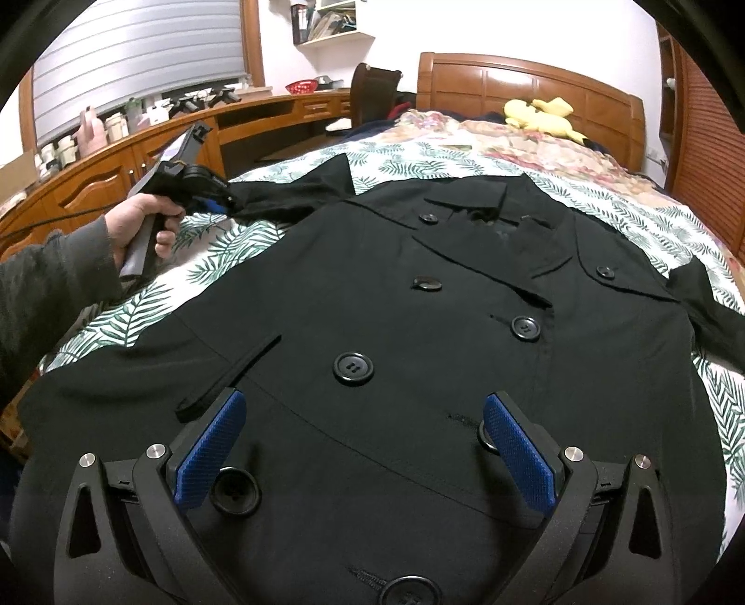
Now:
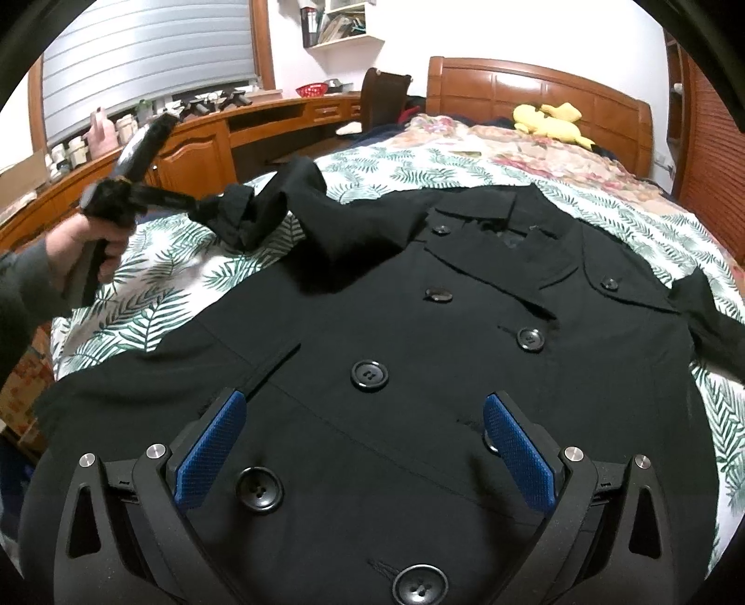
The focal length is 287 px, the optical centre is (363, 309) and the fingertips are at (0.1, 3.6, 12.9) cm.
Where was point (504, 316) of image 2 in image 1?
[496, 305]
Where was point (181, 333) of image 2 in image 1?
[160, 328]
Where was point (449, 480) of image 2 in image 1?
[435, 481]
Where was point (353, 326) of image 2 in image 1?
[336, 317]
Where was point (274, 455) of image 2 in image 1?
[250, 455]
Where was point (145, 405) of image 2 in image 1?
[122, 403]
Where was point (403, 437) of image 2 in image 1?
[388, 436]
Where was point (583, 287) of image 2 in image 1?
[577, 277]
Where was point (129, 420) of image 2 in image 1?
[107, 419]
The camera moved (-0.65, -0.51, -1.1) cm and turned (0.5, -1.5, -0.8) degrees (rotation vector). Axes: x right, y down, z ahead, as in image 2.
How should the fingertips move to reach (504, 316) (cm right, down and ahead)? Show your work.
Same point in image 1: (496, 305)
Lens distortion: small
Corrected for the turn = (496, 305) rotated by (-0.5, 1.5, 0.8) degrees = (505, 309)
Disparity in y = 309 - 316 = -7 px, too small to triangulate
Depth ≈ 21.9 cm
Right of the camera ≈ 11.7 cm
Down from the camera ≈ 0.6 cm
From the fingertips = (right, down, depth) - fingertips = (11.7, 0.6, 21.9) - (0.1, 3.6, 12.9) = (11.6, -3.0, 9.0) cm
Is that point where the fingertips would close? no
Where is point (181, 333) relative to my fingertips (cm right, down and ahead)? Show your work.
Same point in image 1: (160, 328)
Lens distortion: too large to triangulate
Depth ≈ 19.8 cm
Right of the camera ≈ -14.7 cm
Down from the camera ≈ 1.9 cm
From the fingertips = (right, down, depth) - fingertips = (-14.7, 1.9, 19.8) - (0.1, 3.6, 12.9) = (-14.8, -1.7, 6.9) cm
Is that point where the fingertips would close? no
